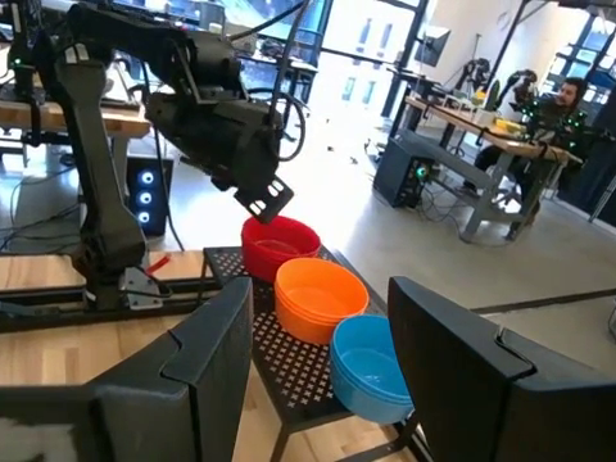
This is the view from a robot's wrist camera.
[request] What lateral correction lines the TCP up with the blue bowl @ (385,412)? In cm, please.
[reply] Just about 8 centimetres to the right.
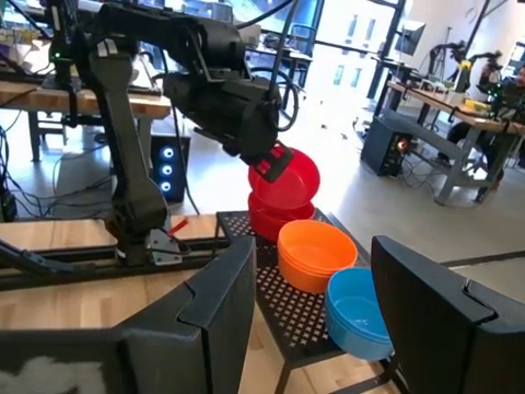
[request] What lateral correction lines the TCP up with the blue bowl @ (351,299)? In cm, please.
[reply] Just about 8 centimetres to the right.
